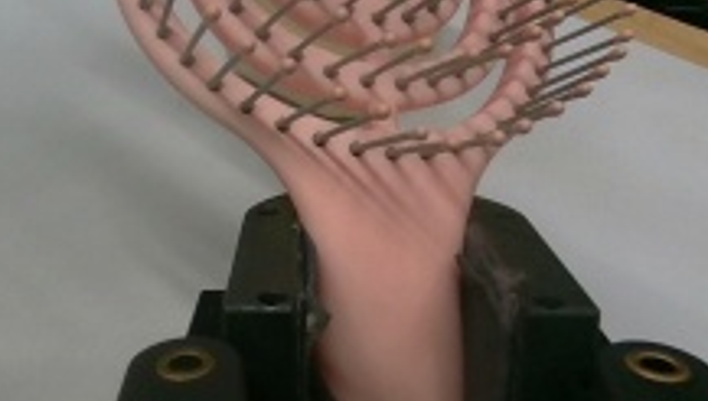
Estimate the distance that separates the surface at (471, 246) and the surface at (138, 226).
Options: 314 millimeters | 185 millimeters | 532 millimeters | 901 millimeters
185 millimeters
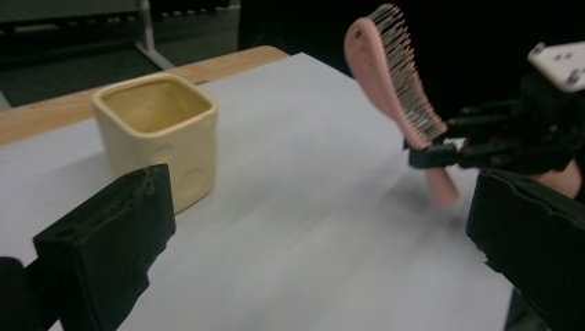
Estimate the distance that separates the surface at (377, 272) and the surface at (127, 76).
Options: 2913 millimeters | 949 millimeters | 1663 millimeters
1663 millimeters
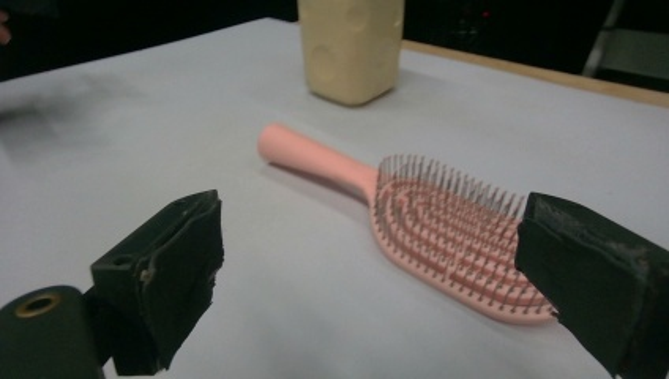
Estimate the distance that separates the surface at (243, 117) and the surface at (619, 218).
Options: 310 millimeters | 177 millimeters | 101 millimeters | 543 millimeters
310 millimeters
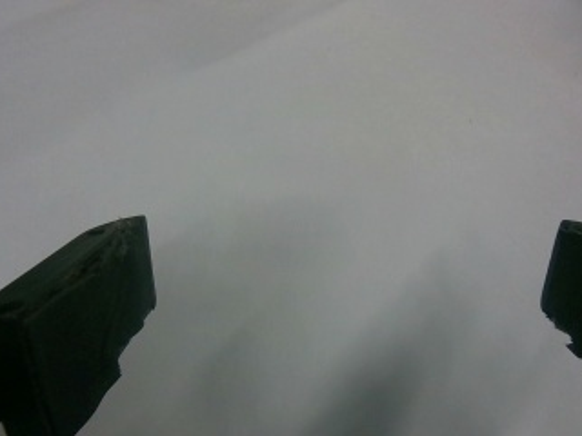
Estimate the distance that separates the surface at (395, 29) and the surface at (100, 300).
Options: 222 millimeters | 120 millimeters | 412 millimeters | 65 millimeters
222 millimeters
